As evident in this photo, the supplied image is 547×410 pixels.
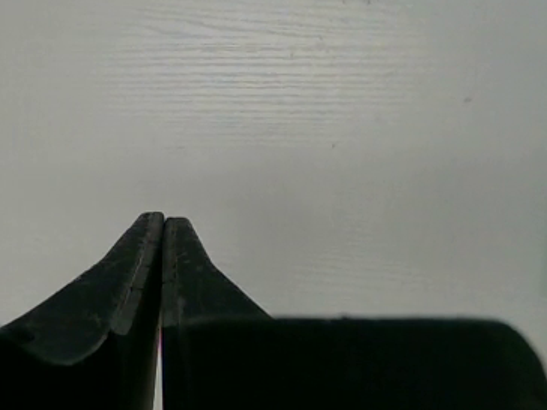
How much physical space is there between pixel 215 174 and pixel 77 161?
0.081 m

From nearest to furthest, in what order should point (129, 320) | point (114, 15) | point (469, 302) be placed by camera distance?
1. point (129, 320)
2. point (114, 15)
3. point (469, 302)

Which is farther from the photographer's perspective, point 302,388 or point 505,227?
point 505,227

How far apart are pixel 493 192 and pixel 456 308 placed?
0.219 ft

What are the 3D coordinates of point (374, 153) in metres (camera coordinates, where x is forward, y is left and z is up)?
(0.333, -0.055, 0.029)

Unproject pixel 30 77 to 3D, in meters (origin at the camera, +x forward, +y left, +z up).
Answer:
(0.324, 0.142, 0.074)

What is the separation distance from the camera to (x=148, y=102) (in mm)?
327

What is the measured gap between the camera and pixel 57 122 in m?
0.327

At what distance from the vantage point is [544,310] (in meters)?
0.347

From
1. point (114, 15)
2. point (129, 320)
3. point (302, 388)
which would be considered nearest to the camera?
point (302, 388)

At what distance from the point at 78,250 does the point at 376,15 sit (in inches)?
8.45

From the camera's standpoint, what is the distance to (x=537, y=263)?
0.343 meters

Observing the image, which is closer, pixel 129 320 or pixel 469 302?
pixel 129 320

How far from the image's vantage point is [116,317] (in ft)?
0.269

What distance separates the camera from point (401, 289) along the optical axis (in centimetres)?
34.4

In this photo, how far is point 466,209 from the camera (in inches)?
13.32

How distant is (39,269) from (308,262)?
159 millimetres

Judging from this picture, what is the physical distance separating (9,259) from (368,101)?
0.229 m

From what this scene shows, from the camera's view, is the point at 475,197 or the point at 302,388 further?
the point at 475,197

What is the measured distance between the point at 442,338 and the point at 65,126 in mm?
323

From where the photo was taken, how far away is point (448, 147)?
13.13 inches

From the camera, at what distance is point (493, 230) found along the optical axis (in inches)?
13.40

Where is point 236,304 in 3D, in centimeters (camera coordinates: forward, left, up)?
(9.0, 0.6, -1.5)
